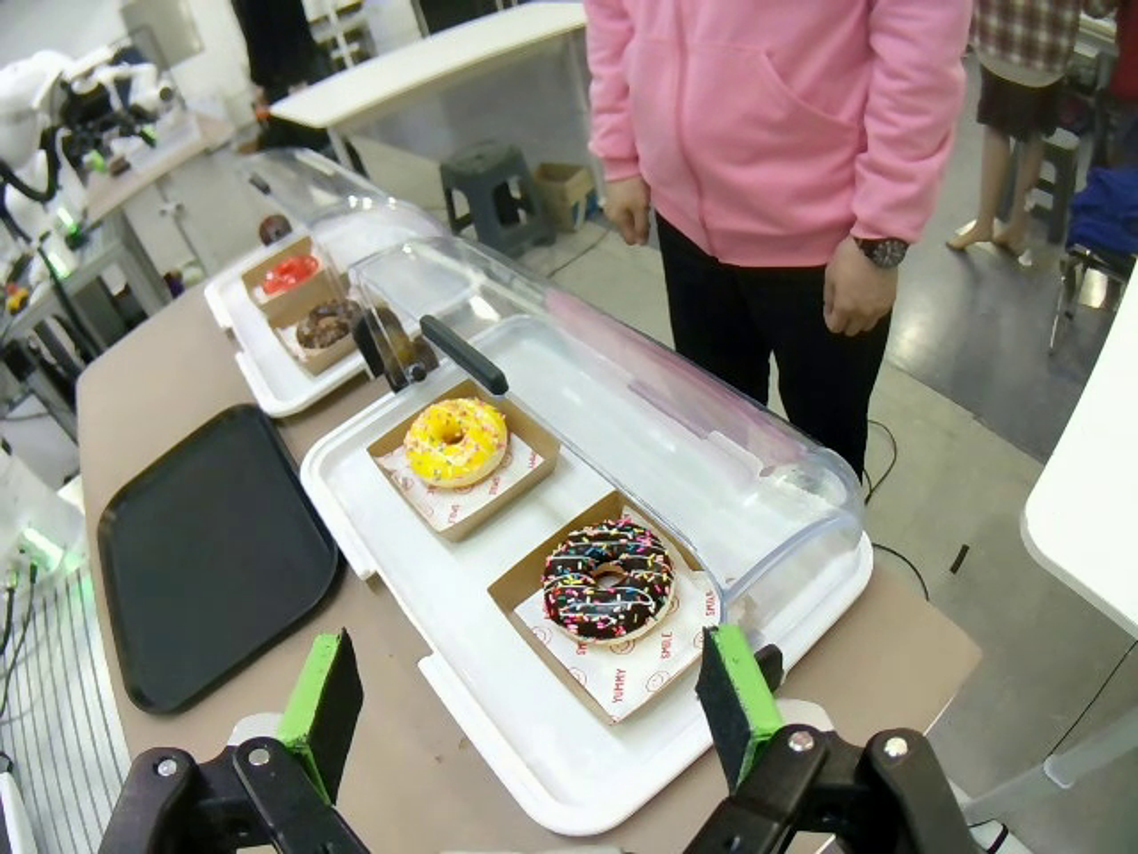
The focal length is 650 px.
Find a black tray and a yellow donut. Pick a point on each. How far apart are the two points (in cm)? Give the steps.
Black tray: pixel (219, 555), depth ≈ 57.6 cm
Yellow donut: pixel (456, 440), depth ≈ 58.0 cm
Gap in the image plane ≈ 27.5 cm
Depth gap = 58.0 − 57.6 = 0.4 cm
Total distance = √(gap in the image plane² + depth gap²) = √(27.5² + 0.4²) = 27.5 cm
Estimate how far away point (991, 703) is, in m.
1.07
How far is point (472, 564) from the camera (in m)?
0.51
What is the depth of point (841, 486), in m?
0.34
